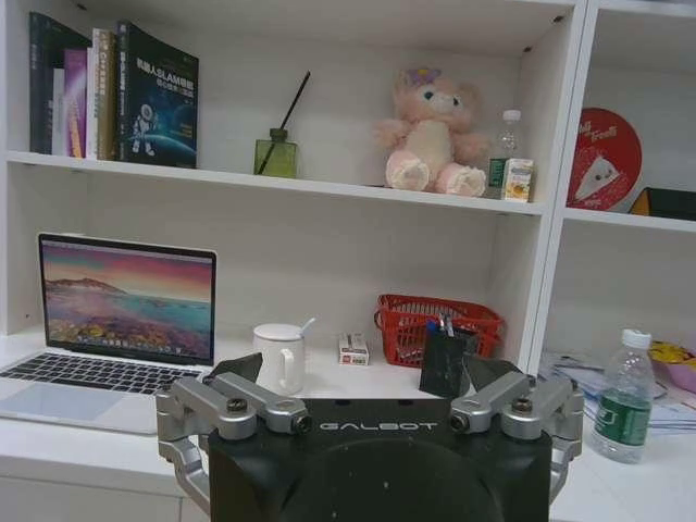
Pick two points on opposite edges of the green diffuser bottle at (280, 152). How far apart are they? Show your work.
Actual size ≈ 8.9 cm
Endpoints: (256, 151), (296, 154)
Size in the image = √((296 − 256)² + (154 − 151)²) = 40 px
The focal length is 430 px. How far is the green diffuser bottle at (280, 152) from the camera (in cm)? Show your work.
Depth = focal length × actual size ÷ size in the image = 430 × 8.9 ÷ 40 = 95.7 cm
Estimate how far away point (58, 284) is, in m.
0.702
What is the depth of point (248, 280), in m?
1.011
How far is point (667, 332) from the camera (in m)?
0.994
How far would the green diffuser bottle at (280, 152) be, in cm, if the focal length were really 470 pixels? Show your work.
Depth = focal length × actual size ÷ size in the image = 470 × 8.9 ÷ 40 = 104.6 cm
